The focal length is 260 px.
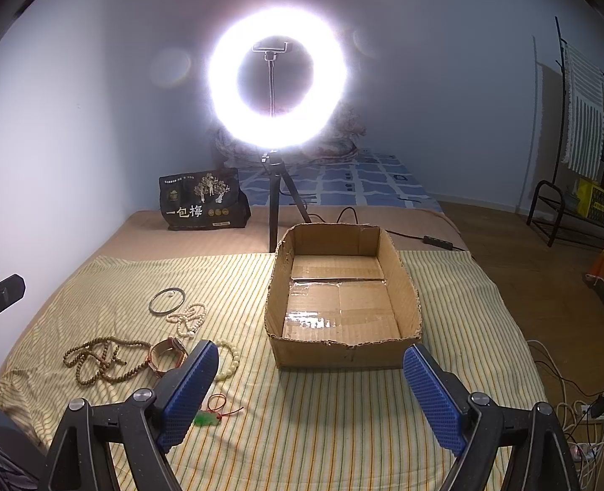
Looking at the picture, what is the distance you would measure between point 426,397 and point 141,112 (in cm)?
104.8

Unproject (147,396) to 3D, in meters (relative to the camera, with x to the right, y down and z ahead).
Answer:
(-0.050, 0.046, 0.061)

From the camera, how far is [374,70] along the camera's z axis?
1364 millimetres

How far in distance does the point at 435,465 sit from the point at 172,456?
0.270m

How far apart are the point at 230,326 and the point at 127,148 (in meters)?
0.749

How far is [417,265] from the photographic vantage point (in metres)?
0.447

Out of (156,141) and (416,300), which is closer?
(416,300)

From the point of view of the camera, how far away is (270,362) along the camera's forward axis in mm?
289

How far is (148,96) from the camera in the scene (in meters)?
0.722

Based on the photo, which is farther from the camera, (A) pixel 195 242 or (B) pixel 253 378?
(A) pixel 195 242

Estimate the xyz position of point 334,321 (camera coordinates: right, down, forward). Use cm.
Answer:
(4.4, 10.2, 33.7)

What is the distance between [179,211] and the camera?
62.3 centimetres

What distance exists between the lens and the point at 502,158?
4.723 ft

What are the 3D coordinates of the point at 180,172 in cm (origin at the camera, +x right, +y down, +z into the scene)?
(-53.3, -33.1, 102.2)

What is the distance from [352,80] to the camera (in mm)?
1428

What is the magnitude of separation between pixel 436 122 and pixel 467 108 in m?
0.285

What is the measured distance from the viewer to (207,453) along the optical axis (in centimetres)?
18.6

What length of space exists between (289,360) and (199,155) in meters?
1.175

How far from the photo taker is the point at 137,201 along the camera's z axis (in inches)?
30.52

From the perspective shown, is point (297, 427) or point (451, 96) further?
point (451, 96)

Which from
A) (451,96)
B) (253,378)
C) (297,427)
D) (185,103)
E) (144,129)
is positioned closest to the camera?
(297,427)

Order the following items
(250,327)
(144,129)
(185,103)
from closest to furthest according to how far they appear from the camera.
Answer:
(250,327) < (144,129) < (185,103)
